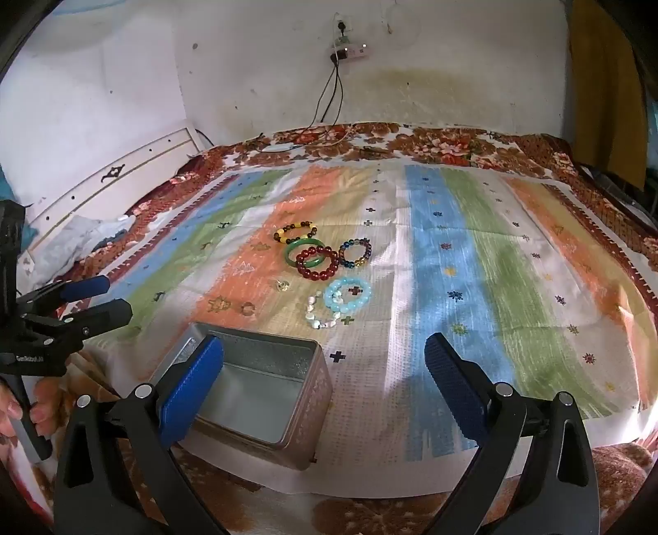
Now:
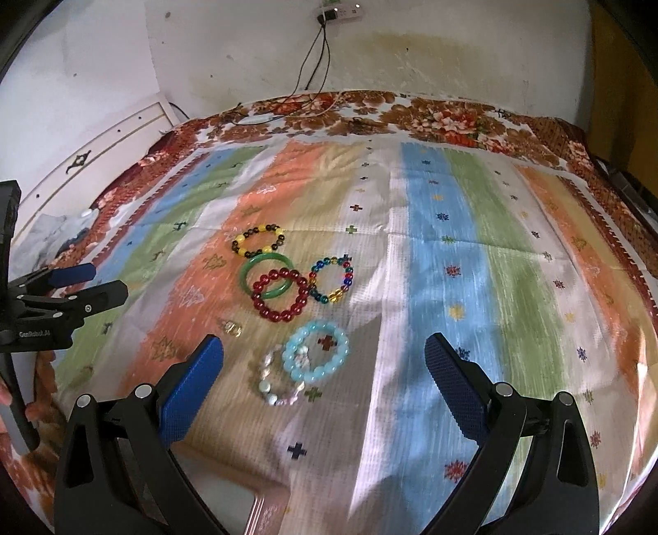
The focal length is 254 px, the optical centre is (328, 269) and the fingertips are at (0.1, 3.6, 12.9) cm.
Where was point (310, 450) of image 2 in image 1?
[348, 355]
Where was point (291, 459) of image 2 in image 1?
[333, 362]
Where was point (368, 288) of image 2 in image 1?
[383, 256]
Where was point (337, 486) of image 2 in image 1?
[371, 376]
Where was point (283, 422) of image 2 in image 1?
[326, 339]
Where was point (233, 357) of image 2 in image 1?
[282, 303]
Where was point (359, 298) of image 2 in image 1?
[377, 263]
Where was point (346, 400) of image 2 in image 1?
[373, 321]
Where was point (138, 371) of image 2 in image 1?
[194, 320]
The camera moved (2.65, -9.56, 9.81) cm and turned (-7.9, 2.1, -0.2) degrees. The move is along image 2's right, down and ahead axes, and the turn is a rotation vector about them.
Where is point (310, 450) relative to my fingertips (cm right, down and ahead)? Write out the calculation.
Match in image 1: (348, 355)
Lens distortion: too large to triangulate
Depth by eye ≈ 17.2 cm
Right of the camera ≈ -1.5 cm
Down from the camera ≈ 15.1 cm
Offset = (right, down, depth) - fingertips = (-1.5, 15.1, 17.2) - (0.1, 3.6, 12.9) = (-1.6, 11.5, 4.3) cm
Between the fingers? no
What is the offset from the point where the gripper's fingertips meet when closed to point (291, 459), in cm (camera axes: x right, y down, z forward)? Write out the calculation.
Match in image 1: (333, 362)
Lens distortion: too large to triangulate
Depth by eye ≈ 16.7 cm
Right of the camera ≈ -3.1 cm
Down from the camera ≈ 15.9 cm
Offset = (right, down, depth) - fingertips = (-3.1, 15.9, 16.7) - (0.1, 3.6, 12.9) = (-3.2, 12.3, 3.8) cm
Between the fingers? no
